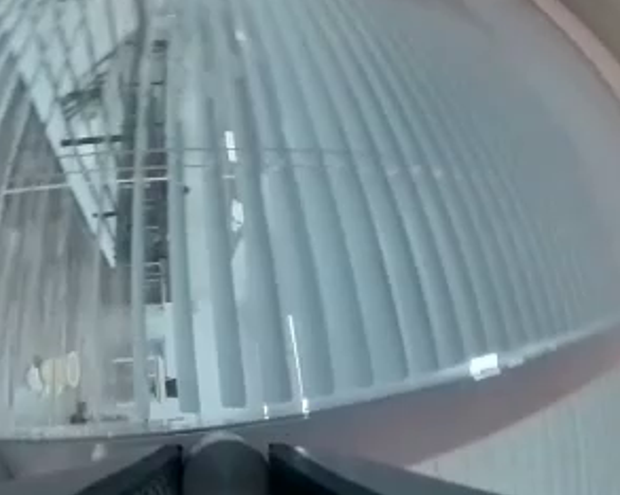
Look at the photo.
Relative to the small round grey knob near column 223, row 474, the surface at column 458, row 240 is further back by 0.150 m.
Weighing the surface at column 49, row 333 against the surface at column 102, row 163 for camera distance, the nearer is the surface at column 49, row 333.
The real-world distance between the surface at column 49, row 333 and the small round grey knob near column 223, row 474 is approximately 0.113 m.
Comparing how far the surface at column 166, row 394 and the surface at column 352, row 96 are from the camera, the nearer is the surface at column 166, row 394.
The 3D distance between the surface at column 458, row 240 and the surface at column 276, row 100 comes to 0.172 m.
